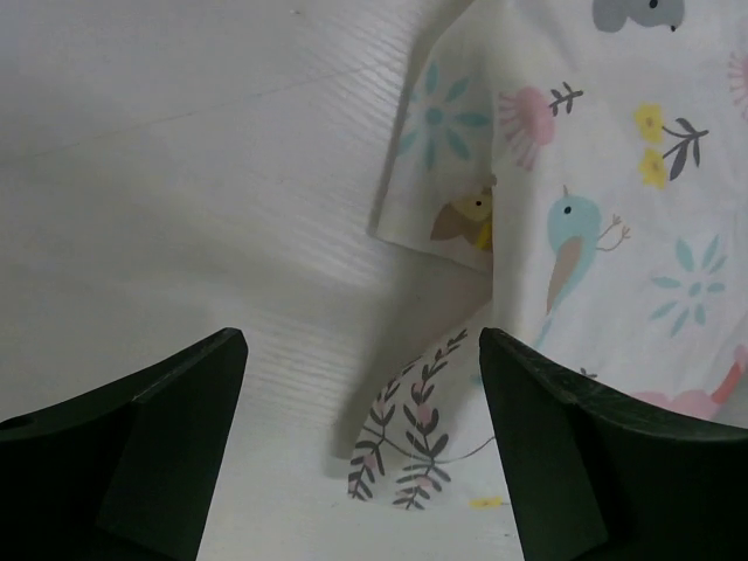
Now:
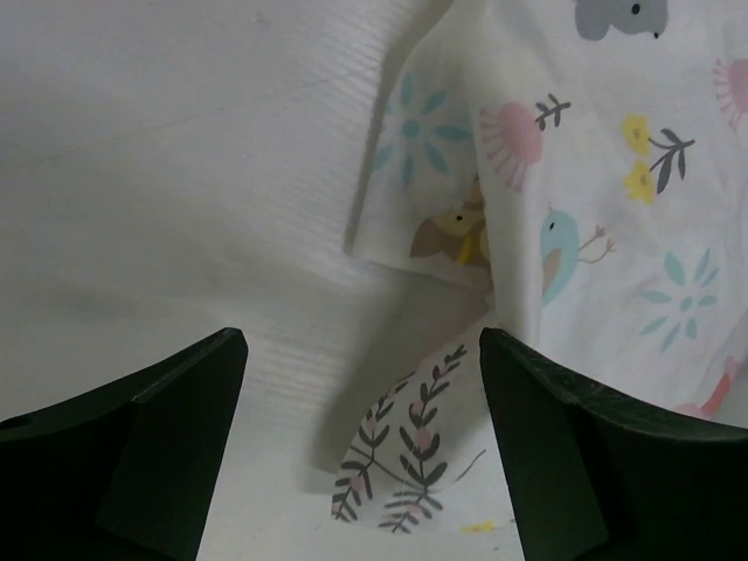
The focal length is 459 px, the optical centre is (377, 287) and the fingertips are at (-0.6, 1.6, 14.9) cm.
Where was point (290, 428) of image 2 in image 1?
[313, 407]
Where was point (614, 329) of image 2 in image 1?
[626, 310]
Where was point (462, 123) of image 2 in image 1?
[483, 110]
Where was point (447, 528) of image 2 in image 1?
[457, 501]
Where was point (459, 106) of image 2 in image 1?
[481, 95]
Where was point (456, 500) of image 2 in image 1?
[463, 474]
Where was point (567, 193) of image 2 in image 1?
[583, 175]
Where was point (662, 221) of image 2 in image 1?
[673, 207]
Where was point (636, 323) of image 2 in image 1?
[646, 308]
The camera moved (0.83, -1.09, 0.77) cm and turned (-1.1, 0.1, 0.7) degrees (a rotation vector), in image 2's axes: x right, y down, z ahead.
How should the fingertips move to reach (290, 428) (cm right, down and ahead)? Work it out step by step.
In image 1: (313, 407)
Lens distortion: small
Without the rotation = (313, 407) rotated by (1.1, -0.1, -0.7) degrees = (314, 398)
Shift in y = 398 - 428 = -30 px
Pixels from centre = 398 - 287 = 111 px
Depth = (focal length * move down - pixels from centre * move ahead) / shift = (459 * (-1.09) - 111 * 0.77) / (-30) = (-500.31 - 85.47) / (-30) = -585.78 / (-30) = 19.5 cm
Right of the camera = (x - centre x) * depth / focal length = (290 - 377) * 19.5 / 459 = -3.7 cm
Down from the camera = (y - centre y) * depth / focal length = (428 - 287) * 19.5 / 459 = 6.0 cm
From the fingertips = (right, down, depth) - fingertips = (-3.7, 6.0, 19.5) - (-0.6, 1.6, 14.9) = (-3.1, 4.4, 4.6) cm
Would closing now pinch that exact spot? no
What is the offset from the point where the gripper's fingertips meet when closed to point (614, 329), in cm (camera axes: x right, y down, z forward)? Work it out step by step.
In image 1: (626, 310)
Lens distortion: small
Without the rotation = (626, 310) rotated by (1.1, -0.1, -0.7) degrees = (625, 298)
Shift in y = 298 - 329 = -31 px
Pixels from centre = 298 - 287 = 11 px
Depth = (focal length * move down - pixels from centre * move ahead) / shift = (459 * (-1.09) - 11 * 0.77) / (-31) = (-500.31 - 8.47) / (-31) = -508.78 / (-31) = 16.4 cm
Right of the camera = (x - centre x) * depth / focal length = (614 - 377) * 16.4 / 459 = 8.5 cm
Down from the camera = (y - centre y) * depth / focal length = (329 - 287) * 16.4 / 459 = 1.5 cm
From the fingertips = (right, down, depth) - fingertips = (8.5, 1.5, 16.4) - (-0.6, 1.6, 14.9) = (9.1, -0.1, 1.5) cm
Would closing now pinch that exact spot? no
